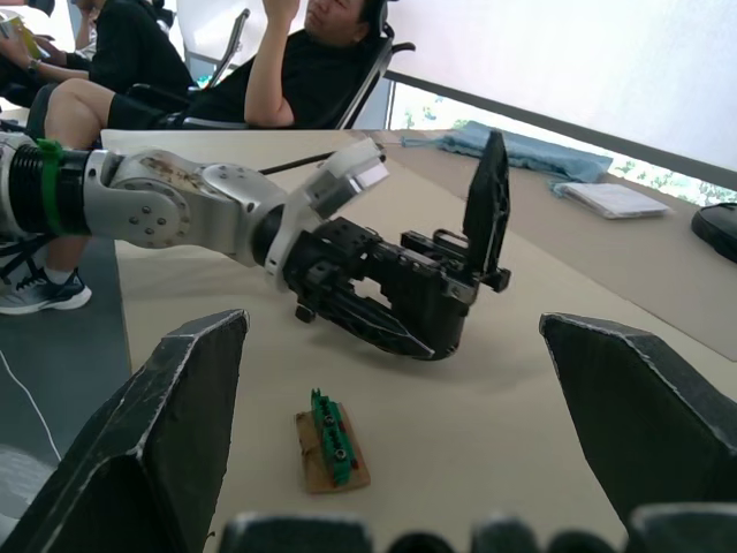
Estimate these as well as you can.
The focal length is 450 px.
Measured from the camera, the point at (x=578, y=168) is 712 mm away.
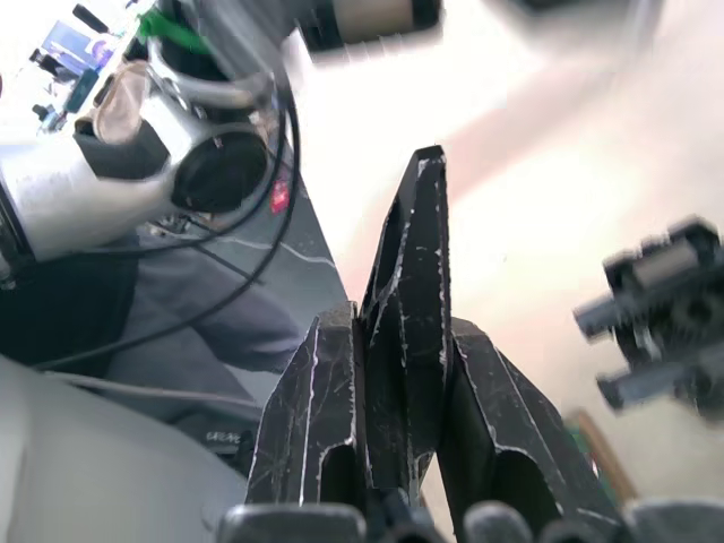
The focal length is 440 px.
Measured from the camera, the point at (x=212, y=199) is 280 mm away.
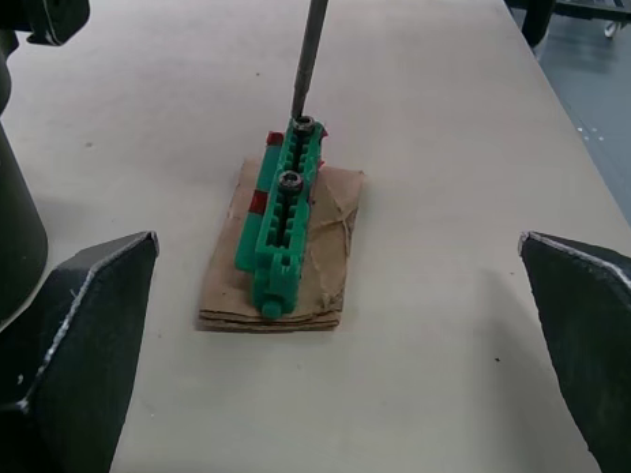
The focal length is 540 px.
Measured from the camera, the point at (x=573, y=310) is 86 mm away.
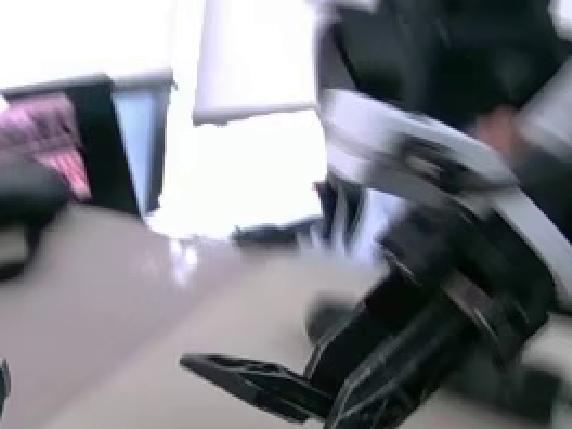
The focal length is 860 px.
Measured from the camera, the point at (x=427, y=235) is 302 mm away.
